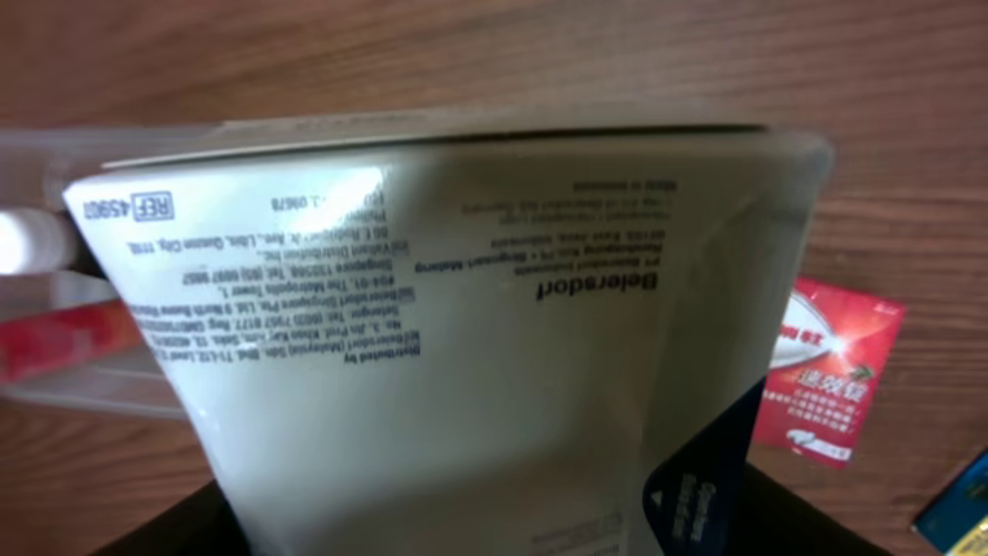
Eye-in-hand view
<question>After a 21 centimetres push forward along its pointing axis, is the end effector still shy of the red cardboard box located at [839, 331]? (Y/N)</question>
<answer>N</answer>
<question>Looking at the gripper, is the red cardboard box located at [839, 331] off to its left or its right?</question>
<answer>right</answer>
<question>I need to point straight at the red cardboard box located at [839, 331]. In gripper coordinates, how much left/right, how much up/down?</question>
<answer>17.0 centimetres to the right / 5.4 centimetres down</answer>
